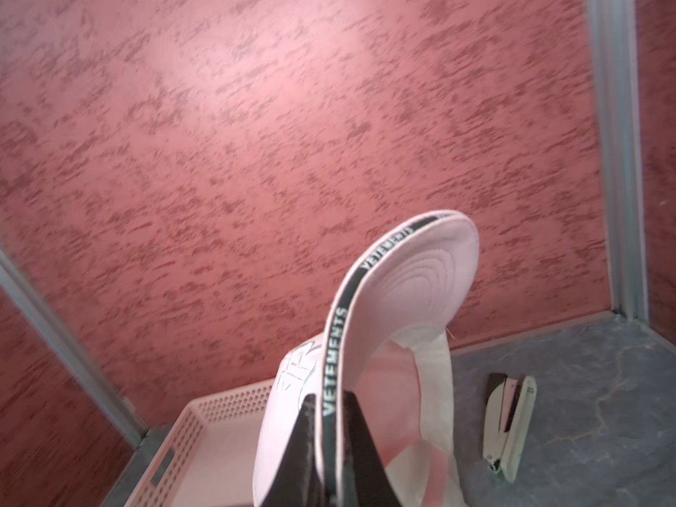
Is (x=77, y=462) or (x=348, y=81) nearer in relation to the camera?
(x=348, y=81)

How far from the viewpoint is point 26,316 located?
642mm

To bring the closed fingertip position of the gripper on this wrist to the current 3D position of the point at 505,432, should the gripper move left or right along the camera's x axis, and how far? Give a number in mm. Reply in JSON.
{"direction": "right", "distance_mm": 246}

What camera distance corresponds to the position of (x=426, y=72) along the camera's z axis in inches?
17.82

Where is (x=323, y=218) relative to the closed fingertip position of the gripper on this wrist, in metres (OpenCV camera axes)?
(-0.027, -0.112, 0.451)

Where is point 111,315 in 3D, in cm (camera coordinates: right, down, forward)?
(-55.1, 14.0, 66.8)

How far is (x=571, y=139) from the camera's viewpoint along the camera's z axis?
48.0 cm

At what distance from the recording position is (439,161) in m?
0.500

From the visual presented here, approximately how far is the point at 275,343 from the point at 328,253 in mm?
252

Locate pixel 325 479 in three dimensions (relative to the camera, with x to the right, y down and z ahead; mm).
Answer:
(-3, 47, 64)

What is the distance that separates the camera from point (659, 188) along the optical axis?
44.2cm

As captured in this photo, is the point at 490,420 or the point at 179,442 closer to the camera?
the point at 490,420

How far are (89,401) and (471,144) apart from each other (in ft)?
3.419

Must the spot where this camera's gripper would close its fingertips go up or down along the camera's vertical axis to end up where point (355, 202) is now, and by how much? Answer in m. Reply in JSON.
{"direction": "up", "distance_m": 0.139}

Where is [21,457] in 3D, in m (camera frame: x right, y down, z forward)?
(-0.662, 0.397, 0.573)

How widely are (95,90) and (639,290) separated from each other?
1.029m

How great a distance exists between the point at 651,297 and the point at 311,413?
0.710 metres

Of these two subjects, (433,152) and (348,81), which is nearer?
(348,81)

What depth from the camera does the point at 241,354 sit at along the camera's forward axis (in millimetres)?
685

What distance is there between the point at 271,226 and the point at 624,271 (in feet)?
2.143

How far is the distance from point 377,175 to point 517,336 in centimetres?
41.2

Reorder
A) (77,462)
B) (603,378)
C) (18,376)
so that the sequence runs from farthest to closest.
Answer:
(77,462), (18,376), (603,378)

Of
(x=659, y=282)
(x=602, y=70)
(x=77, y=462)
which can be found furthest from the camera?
(x=77, y=462)

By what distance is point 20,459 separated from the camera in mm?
571

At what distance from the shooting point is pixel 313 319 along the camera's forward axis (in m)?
0.633

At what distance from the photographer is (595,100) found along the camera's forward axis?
456 mm

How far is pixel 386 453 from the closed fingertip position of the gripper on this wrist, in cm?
6.3
